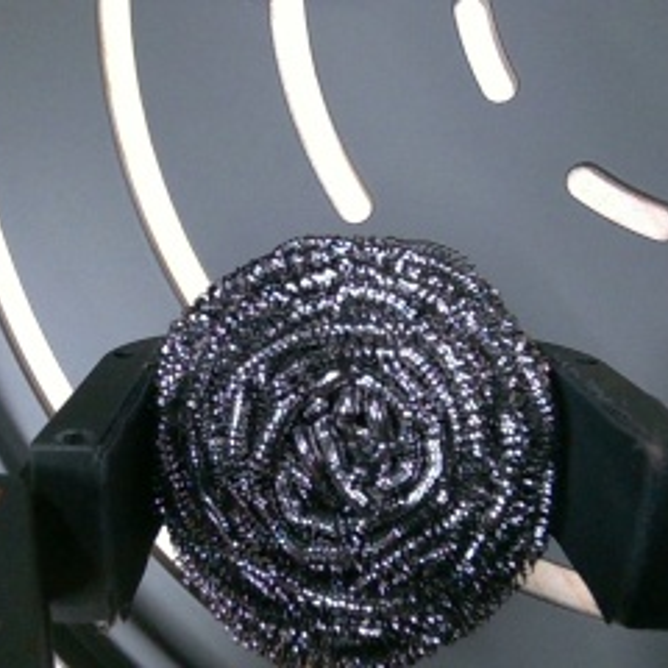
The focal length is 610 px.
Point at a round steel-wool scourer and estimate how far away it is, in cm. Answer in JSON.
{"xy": [357, 396], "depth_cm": 7.6}
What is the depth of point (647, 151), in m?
0.130
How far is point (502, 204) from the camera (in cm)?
13.3
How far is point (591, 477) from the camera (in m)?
0.076
